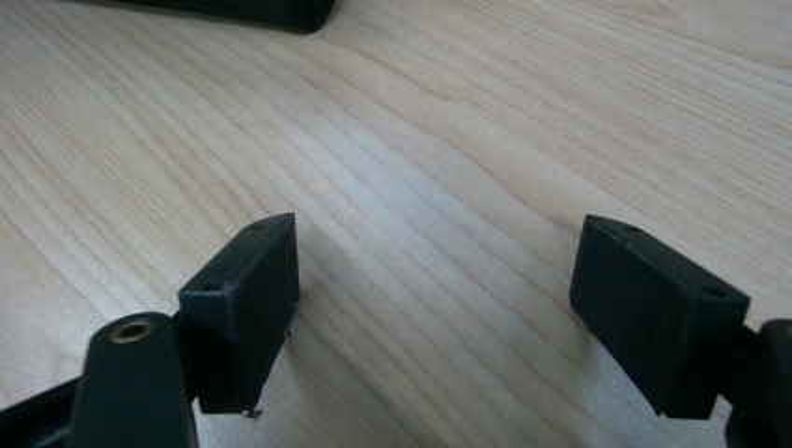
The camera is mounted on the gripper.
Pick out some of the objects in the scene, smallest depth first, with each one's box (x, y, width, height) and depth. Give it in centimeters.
1. black object: [0, 213, 299, 233]; 5.6 cm
2. black object: [570, 217, 222, 229]; 6.4 cm

